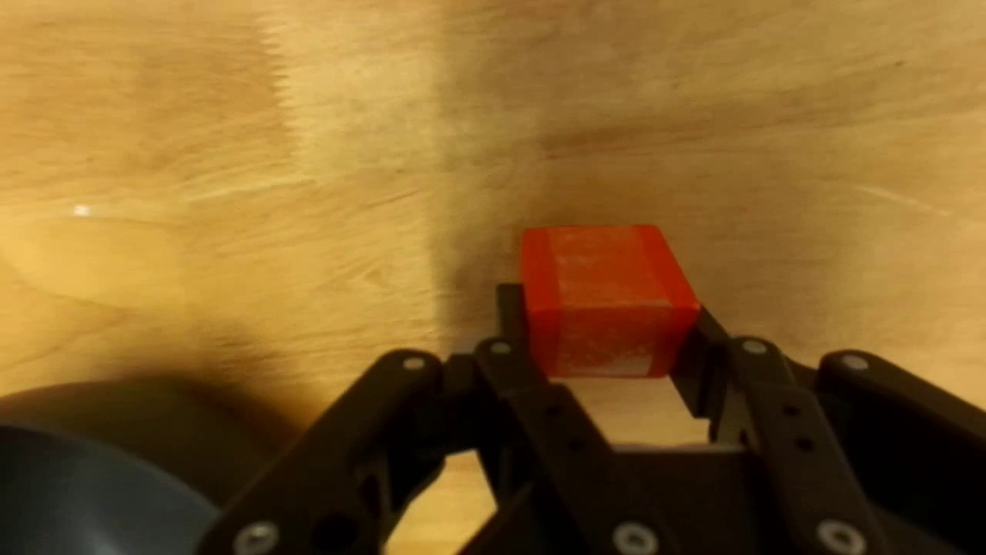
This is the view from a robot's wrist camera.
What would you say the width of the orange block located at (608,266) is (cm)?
about 4.2 centimeters
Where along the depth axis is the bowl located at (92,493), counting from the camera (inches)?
about 9.6 inches
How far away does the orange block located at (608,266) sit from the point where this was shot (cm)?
about 14.8 centimeters
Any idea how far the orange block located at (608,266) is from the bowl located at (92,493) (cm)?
about 24.5 centimeters
